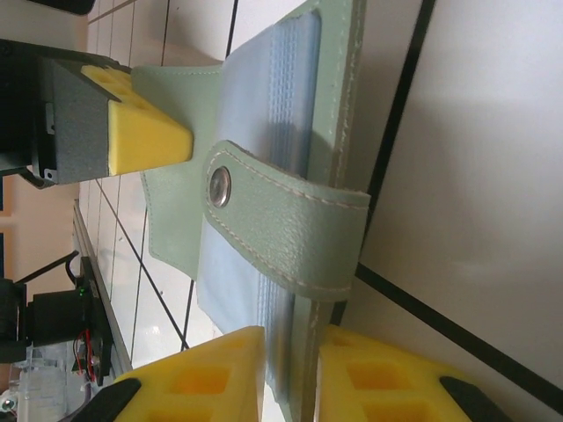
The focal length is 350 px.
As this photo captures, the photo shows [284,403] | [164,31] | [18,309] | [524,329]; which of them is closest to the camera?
[524,329]

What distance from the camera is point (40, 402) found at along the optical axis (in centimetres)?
70.1

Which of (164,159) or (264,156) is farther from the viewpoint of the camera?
(164,159)

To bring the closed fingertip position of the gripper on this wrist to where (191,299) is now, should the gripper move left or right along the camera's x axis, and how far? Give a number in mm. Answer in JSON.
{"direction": "left", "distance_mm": 51}

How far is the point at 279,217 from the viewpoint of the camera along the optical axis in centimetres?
6.9

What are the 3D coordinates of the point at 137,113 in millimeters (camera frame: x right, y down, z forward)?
(-63, -45, 153)

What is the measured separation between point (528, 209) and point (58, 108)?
0.183m

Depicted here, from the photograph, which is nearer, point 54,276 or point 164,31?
point 164,31

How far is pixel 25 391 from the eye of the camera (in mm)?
703

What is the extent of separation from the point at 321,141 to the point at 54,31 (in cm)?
17.9

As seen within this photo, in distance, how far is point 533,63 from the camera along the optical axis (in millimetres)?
61

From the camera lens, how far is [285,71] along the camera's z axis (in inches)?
3.26

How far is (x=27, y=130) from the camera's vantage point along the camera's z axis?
0.561 feet

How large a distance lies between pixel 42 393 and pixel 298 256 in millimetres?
894

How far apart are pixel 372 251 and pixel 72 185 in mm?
713

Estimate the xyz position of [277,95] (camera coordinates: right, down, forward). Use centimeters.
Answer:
(-0.1, -3.0, 8.6)

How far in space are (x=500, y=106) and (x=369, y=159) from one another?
0.032m

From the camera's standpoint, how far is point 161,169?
185 millimetres

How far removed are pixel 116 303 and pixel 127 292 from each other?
57 mm

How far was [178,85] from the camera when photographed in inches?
6.45

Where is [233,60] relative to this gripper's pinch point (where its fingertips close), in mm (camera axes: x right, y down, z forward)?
(-18, -87, 24)

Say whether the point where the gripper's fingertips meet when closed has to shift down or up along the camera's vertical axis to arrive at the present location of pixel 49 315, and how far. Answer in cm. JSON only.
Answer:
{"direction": "down", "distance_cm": 8.2}

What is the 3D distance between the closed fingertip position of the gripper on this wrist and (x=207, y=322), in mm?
90

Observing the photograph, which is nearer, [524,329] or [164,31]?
[524,329]

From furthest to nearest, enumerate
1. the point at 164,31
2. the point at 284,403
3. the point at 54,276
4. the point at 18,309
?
the point at 54,276
the point at 18,309
the point at 164,31
the point at 284,403

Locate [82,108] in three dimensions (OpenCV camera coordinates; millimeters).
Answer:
(-89, -47, 154)

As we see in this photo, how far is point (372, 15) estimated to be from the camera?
89 mm
